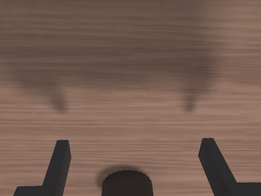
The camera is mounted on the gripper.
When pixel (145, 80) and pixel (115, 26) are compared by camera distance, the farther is pixel (145, 80).
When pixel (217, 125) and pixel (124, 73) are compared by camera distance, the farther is pixel (217, 125).
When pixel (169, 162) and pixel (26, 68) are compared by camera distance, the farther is pixel (169, 162).
